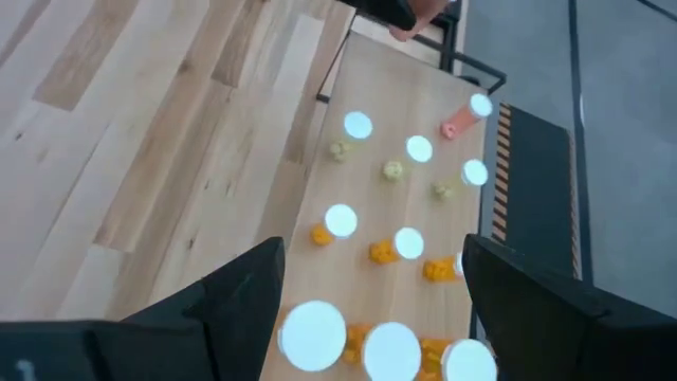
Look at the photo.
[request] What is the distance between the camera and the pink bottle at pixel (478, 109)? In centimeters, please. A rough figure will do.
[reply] 35 cm.
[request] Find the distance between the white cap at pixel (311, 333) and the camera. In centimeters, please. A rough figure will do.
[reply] 23 cm.
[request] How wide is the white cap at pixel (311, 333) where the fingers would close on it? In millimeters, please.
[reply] 44 mm.
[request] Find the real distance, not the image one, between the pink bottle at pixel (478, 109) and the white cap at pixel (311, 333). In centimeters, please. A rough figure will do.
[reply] 27 cm.
